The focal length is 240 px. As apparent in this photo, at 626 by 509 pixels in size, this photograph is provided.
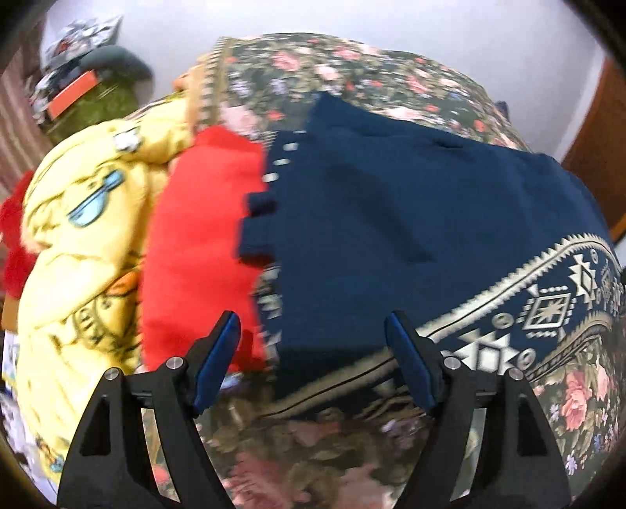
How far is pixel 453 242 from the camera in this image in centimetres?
13.0

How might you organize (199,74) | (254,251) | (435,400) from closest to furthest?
(435,400), (254,251), (199,74)

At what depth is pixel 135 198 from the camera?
18.9 cm

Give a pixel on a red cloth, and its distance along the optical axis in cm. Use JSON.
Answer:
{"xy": [196, 243], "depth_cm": 15.2}

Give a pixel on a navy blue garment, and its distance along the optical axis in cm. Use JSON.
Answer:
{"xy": [411, 219], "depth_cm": 13.4}

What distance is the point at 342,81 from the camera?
1.057 feet

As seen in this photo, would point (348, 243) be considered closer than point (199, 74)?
Yes

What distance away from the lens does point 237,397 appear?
148 millimetres

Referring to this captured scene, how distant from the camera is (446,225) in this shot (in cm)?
13.3

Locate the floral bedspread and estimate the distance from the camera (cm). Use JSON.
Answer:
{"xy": [352, 78], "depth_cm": 33.3}

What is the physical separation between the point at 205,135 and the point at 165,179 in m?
0.079

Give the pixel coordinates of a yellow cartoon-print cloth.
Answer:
[78, 235]

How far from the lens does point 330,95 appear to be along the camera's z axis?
18.1cm

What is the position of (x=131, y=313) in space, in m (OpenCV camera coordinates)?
(-0.168, 0.056, 0.168)

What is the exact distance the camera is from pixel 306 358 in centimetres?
11.4

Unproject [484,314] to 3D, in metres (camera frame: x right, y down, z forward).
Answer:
(0.095, 0.034, 0.106)

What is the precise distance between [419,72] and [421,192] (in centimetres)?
42.9

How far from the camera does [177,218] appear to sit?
0.531ft

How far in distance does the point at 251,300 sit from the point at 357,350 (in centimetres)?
6.9

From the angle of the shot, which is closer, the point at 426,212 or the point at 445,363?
the point at 445,363

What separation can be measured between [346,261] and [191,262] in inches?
3.91
